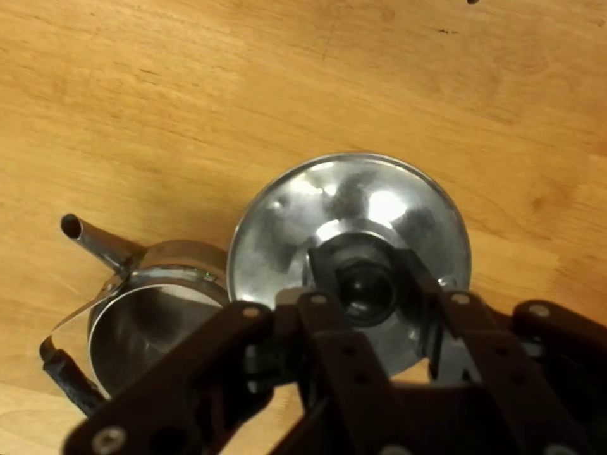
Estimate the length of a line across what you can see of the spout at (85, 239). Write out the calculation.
True size ~ 4.7 cm
Edges: (60, 228), (133, 261)
Size in the image = sqrt((133 - 60)**2 + (261 - 228)**2) = 80 px
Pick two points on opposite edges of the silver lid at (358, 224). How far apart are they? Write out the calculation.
True size ~ 8.6 cm
Edges: (233, 237), (460, 215)
Size in the image = sqrt((460 - 233)**2 + (237 - 215)**2) = 228 px
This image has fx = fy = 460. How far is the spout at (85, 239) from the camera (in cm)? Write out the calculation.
Depth = focal length * true size / size in the image = 460 * 4.7 / 80 = 27.0 cm
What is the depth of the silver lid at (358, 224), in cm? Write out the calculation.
Depth = focal length * true size / size in the image = 460 * 8.6 / 228 = 17.4 cm
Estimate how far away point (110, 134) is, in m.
0.32
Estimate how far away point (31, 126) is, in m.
0.31
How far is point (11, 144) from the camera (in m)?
0.32
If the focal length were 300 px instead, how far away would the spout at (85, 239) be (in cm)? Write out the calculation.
Depth = focal length * true size / size in the image = 300 * 4.7 / 80 = 17.6 cm
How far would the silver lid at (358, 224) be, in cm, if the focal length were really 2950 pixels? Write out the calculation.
Depth = focal length * true size / size in the image = 2950 * 8.6 / 228 = 111.3 cm
